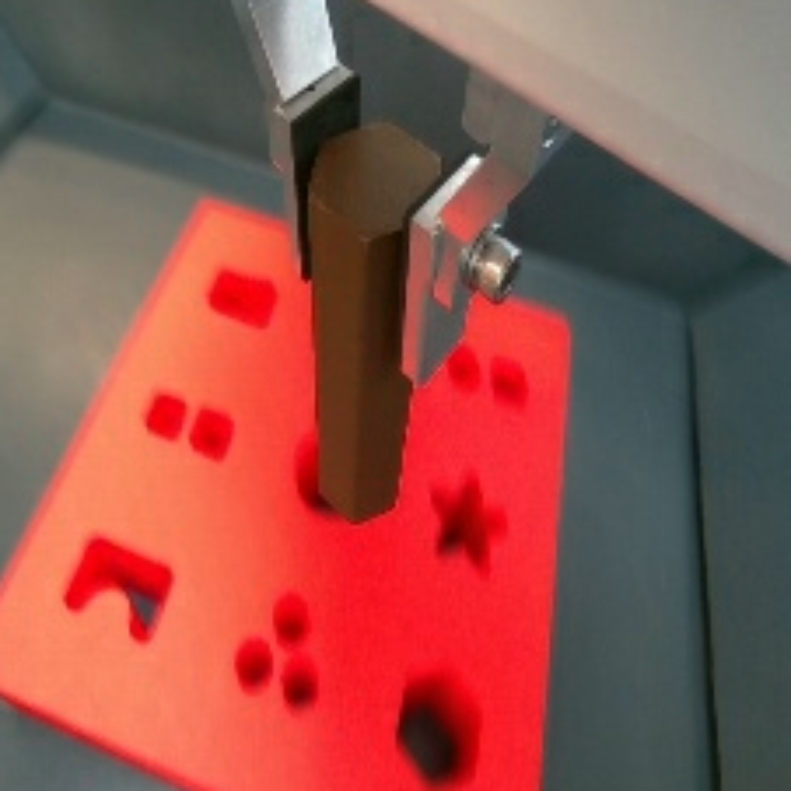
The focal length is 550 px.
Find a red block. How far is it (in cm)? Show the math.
Position in the image: (183, 600)
Opposite edges: (87, 420), (546, 635)
Apparent size = √((546 - 87)² + (635 - 420)²) = 507 px
Physical size ≈ 22.9 cm
Depth = focal length · physical size / apparent size = 550 · 22.9 / 507 = 24.8 cm
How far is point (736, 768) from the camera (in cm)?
25.1
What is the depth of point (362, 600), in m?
0.238
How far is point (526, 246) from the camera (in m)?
0.408
